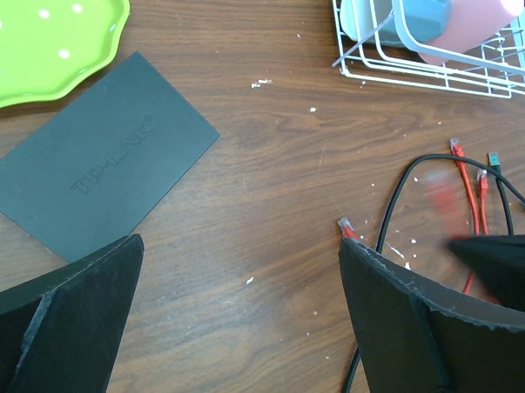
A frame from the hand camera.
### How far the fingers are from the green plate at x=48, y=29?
approx. 0.249 metres

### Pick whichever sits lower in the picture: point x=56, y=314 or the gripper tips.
point x=56, y=314

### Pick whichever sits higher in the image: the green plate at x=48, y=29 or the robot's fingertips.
the green plate at x=48, y=29

